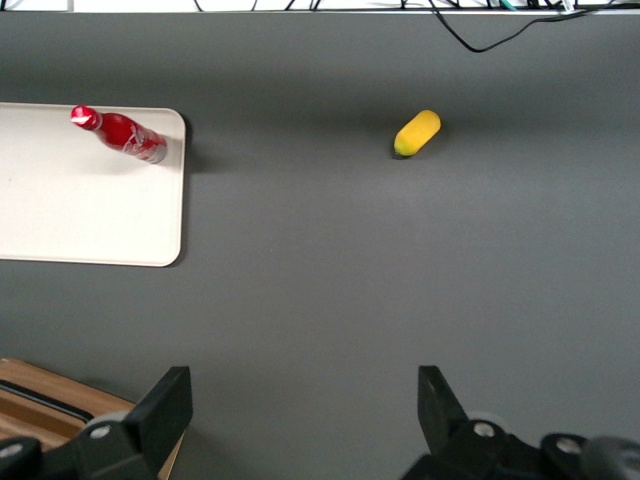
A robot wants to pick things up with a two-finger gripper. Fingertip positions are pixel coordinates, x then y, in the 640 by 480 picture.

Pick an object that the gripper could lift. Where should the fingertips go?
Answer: [[98, 142], [106, 106]]

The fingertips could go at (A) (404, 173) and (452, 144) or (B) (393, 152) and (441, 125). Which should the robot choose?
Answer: B

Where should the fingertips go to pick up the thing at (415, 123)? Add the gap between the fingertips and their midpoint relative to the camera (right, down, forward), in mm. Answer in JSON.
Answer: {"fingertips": [[402, 122], [429, 149]], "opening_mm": 62, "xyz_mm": [147, -170, 624]}

